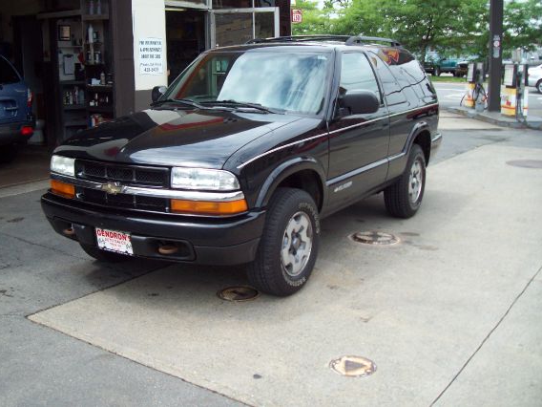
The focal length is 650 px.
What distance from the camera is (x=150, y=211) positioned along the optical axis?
4392 millimetres

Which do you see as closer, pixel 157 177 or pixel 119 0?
pixel 157 177

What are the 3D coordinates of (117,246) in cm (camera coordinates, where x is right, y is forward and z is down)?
(-107, 456, 30)

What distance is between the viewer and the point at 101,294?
16.4 ft

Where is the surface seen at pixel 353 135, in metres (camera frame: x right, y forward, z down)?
(0.72, 5.68, -0.59)

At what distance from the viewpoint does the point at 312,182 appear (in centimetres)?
530

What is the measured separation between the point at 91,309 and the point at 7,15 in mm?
9543

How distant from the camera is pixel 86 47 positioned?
10.00m

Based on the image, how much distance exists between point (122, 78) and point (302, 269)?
568 cm

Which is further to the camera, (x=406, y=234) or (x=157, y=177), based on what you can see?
(x=406, y=234)

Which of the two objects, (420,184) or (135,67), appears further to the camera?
(135,67)

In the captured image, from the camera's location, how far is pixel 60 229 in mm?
4984

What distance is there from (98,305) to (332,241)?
251 cm

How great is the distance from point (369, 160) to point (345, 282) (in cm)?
133

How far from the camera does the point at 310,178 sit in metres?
5.27

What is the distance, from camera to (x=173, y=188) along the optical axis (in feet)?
14.2

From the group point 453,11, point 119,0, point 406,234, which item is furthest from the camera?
point 453,11

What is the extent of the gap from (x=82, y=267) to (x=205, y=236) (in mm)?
1809

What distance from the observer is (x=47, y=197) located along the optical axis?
16.8ft

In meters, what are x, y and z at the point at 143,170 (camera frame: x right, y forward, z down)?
(-0.86, 4.42, -0.22)

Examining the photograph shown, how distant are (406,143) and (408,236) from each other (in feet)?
3.25

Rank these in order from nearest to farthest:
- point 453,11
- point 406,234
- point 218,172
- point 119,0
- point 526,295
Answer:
point 218,172 → point 526,295 → point 406,234 → point 119,0 → point 453,11

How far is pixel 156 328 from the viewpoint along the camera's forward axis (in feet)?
14.4
